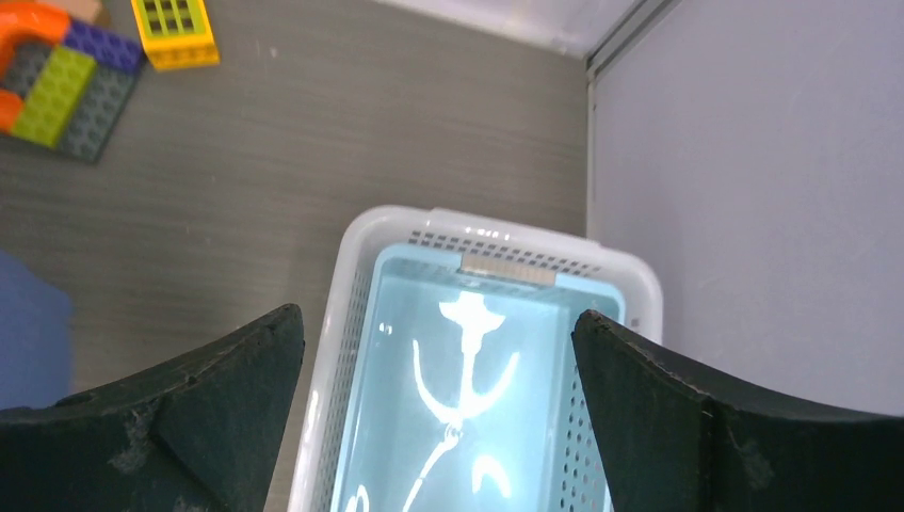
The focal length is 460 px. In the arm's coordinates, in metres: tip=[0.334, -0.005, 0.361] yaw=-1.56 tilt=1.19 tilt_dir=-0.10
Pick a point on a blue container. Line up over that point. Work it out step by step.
Blue container: pixel (469, 434)
Spot straight below the gripper: (363, 365)
Offset right in the image ≈ 0.110 m
Offset up in the image ≈ -0.055 m
Image right, in the arm's axes = (cos(yaw), sin(yaw)) = (cos(-1.56), sin(-1.56)) = (0.011, -1.000)
Image up, in the arm's axes = (-sin(yaw), cos(yaw)) = (1.000, 0.011)
Move = offset right × image right + offset up × image up = 0.110 × (0.011, -1.000) + (-0.055) × (1.000, 0.011) = (-0.054, -0.111) m
New position = tip + move = (0.334, -0.005) + (-0.054, -0.111) = (0.280, -0.116) m
Distance to move = √((-0.054)² + (-0.111)²) = 0.123 m
Lined up before moving (within 0.02 m)? 0.123 ≥ 0.02, so no
